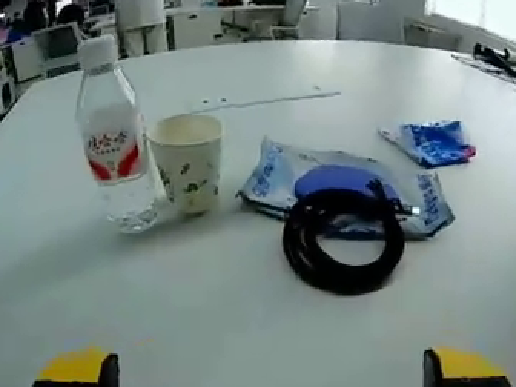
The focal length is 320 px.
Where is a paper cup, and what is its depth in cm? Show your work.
Location: (177, 166)
Edges: (155, 162), (218, 166)
Apparent size = √((218 - 155)² + (166 - 162)²) = 63 px
True size ≈ 5.6 cm
Depth = focal length × true size / apparent size = 320 × 5.6 / 63 = 28.4 cm
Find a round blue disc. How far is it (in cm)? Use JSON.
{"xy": [327, 177], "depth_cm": 34.5}
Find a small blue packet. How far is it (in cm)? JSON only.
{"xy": [433, 143], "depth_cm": 43.0}
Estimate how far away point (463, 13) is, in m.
2.016
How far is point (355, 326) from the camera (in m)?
0.221
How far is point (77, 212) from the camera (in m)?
0.310
